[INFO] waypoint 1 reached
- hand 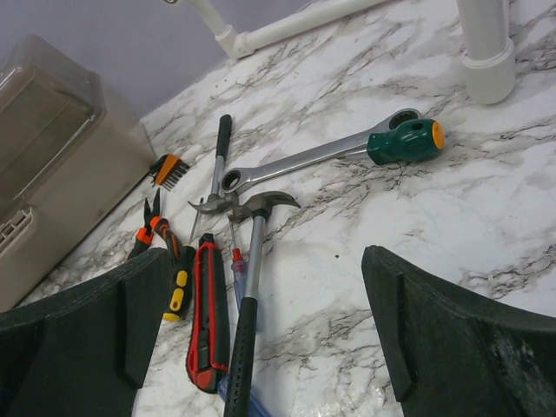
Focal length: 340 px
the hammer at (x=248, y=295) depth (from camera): 0.293 m.
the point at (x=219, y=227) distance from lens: 0.391 m.
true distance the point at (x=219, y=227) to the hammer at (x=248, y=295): 0.120 m.
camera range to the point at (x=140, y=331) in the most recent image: 0.116 m.
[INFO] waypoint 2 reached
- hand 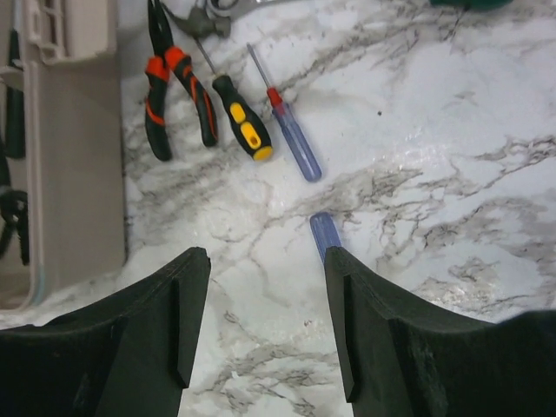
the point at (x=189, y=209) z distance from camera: 0.315 m.
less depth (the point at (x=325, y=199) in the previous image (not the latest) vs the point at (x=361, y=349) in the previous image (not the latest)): The point at (x=361, y=349) in the previous image (not the latest).
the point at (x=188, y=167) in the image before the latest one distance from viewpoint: 0.488 m.
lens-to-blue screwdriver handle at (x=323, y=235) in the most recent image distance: 0.273 m.
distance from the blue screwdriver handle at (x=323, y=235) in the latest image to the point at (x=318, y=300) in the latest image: 0.057 m.
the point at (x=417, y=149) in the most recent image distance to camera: 0.271 m.
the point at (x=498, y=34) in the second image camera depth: 0.258 m.
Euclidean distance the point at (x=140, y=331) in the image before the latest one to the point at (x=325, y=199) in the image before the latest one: 0.236 m.
